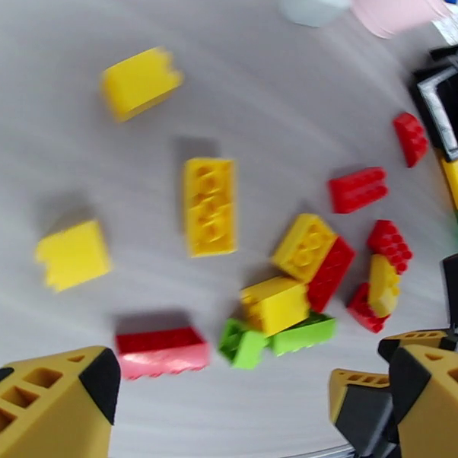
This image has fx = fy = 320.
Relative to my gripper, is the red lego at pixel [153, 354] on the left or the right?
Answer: left
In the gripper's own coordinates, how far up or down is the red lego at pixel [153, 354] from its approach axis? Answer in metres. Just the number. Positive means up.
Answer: -0.078
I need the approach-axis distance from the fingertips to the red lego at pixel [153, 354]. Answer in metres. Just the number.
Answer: 0.069
